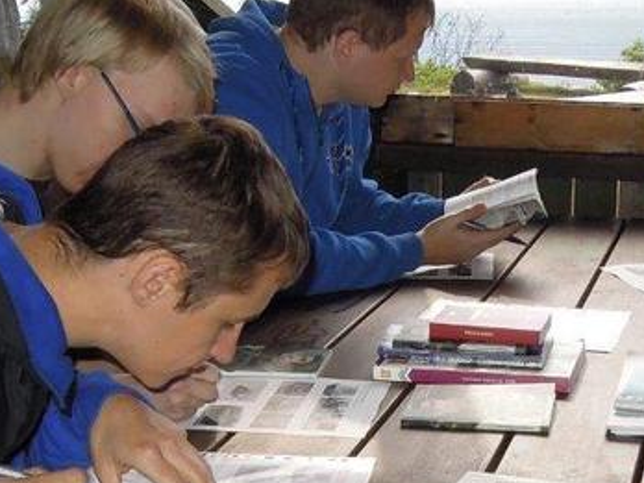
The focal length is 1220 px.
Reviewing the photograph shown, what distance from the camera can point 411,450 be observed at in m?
1.69

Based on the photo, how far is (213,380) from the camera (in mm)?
1913

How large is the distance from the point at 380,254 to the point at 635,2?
157 centimetres

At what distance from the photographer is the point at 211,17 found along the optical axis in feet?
13.0

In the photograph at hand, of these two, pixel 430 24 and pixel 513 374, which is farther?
pixel 430 24

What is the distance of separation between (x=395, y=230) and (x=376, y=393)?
132 centimetres

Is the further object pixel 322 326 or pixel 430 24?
pixel 430 24

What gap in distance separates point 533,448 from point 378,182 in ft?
7.35

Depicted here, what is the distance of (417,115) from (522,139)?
34 centimetres

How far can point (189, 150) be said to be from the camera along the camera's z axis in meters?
1.34

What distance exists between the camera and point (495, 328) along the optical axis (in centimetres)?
209

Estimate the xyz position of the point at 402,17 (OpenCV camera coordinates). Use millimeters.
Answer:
(188, -515, 2832)

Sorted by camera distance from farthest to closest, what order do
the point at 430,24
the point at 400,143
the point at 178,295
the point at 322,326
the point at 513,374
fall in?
the point at 400,143 → the point at 430,24 → the point at 322,326 → the point at 513,374 → the point at 178,295

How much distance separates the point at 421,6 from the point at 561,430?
1.36m

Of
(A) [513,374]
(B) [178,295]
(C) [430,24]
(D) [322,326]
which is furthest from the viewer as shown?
(C) [430,24]

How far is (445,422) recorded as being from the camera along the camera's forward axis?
5.87 feet

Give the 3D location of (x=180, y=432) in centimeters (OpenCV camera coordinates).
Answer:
(-18, 25, 160)

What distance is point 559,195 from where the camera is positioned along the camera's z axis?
3798mm

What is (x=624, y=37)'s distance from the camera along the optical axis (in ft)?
12.7

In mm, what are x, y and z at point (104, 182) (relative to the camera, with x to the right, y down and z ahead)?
(-237, -64, 1357)

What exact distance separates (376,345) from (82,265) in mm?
957

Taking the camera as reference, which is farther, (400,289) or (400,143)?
(400,143)

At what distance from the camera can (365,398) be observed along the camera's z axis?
6.36ft
